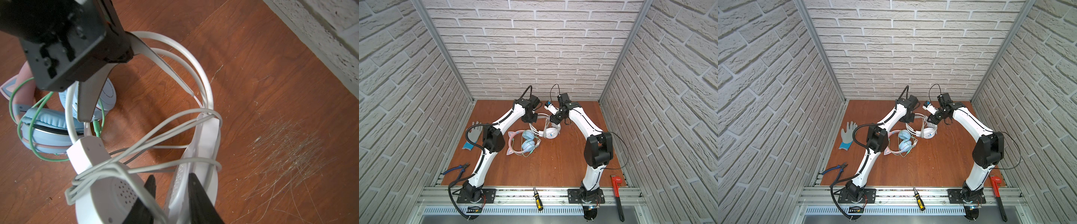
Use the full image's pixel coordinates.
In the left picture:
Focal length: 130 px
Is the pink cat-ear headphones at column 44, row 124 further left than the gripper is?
Yes.
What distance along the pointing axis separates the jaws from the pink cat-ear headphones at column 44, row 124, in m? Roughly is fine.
0.09 m.
